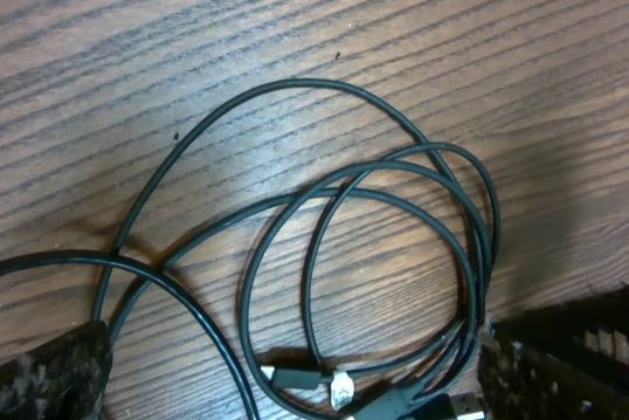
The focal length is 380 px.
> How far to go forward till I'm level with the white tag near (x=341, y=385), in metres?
Close to 0.054 metres.
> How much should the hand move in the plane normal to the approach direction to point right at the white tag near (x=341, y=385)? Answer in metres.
The gripper should go 0.020 metres right and 0.080 metres down.
